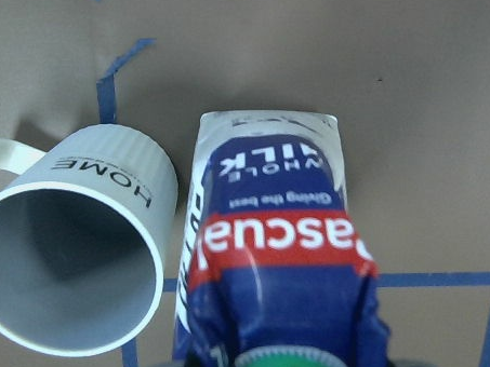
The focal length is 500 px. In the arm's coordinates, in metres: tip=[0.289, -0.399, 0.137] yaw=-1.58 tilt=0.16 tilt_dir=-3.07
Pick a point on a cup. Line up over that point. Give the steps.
Cup: pixel (63, 253)
Spot straight below the gripper: (253, 189)
Offset right in the picture ≈ -0.106 m
Offset up in the picture ≈ -0.023 m
Picture right, in the arm's axes = (cos(yaw), sin(yaw)) = (cos(-1.58), sin(-1.58)) = (-0.009, -1.000)
Picture up, in the arm's axes = (-sin(yaw), cos(yaw)) = (1.000, -0.009)
Move = offset right × picture right + offset up × picture up = -0.106 × (-0.009, -1.000) + (-0.023) × (1.000, -0.009) = (-0.022, 0.106) m
New position = tip + move = (0.289, -0.399) + (-0.022, 0.106) = (0.267, -0.293) m
Length of the move = √((-0.022)² + 0.106²) = 0.108 m
Lined up before moving (within 0.02 m)? 0.108 ≥ 0.02, so no
